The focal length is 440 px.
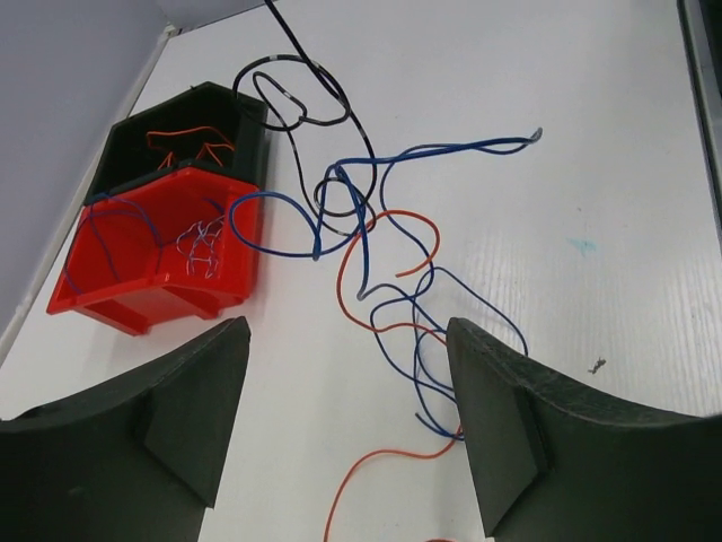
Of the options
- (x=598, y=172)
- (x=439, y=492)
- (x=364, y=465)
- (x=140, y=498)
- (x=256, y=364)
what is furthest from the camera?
(x=256, y=364)

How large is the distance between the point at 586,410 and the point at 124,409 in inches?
3.05

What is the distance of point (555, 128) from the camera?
1.172ft

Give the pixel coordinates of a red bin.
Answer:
[135, 277]

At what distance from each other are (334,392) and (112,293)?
0.202 m

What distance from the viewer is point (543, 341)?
28.7cm

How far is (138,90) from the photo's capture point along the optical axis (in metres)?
0.713

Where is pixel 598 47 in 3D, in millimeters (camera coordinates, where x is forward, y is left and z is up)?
(376, -202, 197)

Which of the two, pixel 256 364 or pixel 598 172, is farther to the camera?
pixel 256 364

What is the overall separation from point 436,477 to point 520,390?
0.218 metres

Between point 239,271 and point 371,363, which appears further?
point 239,271

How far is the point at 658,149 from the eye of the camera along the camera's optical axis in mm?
314

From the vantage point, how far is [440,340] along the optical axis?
315 mm

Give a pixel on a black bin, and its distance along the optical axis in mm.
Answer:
(243, 124), 462 mm

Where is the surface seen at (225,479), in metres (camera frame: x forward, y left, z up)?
(0.333, 0.106, -0.153)

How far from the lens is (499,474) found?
9.7 centimetres

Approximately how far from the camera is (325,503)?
11.62 inches

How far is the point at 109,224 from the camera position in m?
0.448

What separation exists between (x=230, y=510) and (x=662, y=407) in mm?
292
